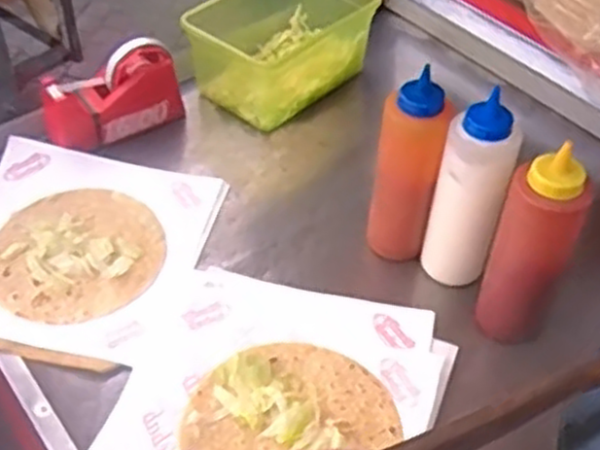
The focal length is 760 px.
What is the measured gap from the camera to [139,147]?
0.92m

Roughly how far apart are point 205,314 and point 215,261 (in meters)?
0.07

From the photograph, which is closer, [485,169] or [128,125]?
[485,169]

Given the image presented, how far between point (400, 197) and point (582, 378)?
34.3cm

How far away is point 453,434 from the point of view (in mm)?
391

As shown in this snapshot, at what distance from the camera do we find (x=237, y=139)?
92.0 cm

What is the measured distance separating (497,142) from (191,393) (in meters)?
0.34

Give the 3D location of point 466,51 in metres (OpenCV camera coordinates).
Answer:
(0.228, -0.240, 1.080)

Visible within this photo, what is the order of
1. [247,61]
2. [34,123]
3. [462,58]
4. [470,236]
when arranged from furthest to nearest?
[462,58] > [247,61] > [34,123] > [470,236]

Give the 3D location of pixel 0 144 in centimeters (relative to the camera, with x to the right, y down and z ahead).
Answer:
(-34.5, -9.3, 85.5)

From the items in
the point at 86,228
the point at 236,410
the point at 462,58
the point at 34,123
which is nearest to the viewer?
the point at 236,410

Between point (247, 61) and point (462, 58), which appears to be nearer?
point (247, 61)

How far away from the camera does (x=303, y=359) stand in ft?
2.26

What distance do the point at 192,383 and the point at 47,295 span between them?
181 millimetres

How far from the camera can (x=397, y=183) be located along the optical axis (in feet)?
2.38

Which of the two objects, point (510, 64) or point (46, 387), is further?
point (510, 64)

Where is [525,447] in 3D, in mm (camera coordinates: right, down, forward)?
(172, 171, 595)

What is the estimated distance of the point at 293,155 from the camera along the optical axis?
0.92m

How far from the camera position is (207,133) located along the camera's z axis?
3.074 ft

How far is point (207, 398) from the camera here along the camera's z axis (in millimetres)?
654

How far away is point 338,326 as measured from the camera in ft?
2.35

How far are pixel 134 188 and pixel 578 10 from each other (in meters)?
0.51

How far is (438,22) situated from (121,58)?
472 mm
